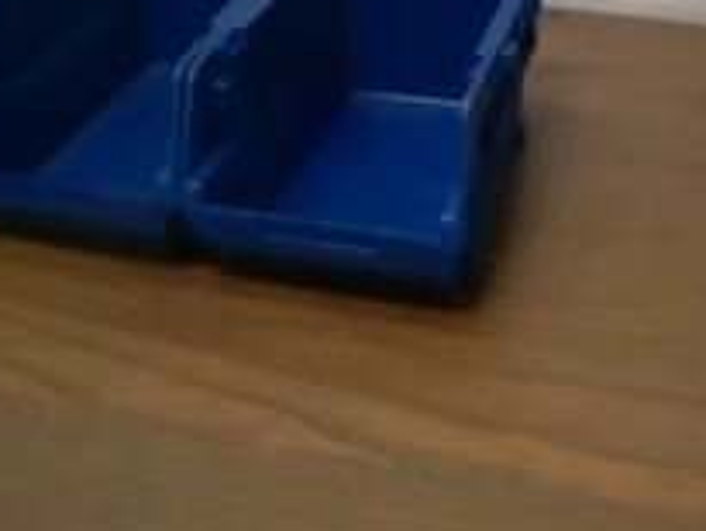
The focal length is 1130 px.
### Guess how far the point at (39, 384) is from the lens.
0.37 meters

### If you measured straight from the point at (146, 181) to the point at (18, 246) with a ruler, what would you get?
0.05 meters

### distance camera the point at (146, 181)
0.45 meters

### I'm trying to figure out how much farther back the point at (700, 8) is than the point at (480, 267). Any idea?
0.14 meters

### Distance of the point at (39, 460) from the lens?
0.34 meters

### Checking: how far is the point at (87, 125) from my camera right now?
0.48 meters

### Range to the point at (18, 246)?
0.43 meters

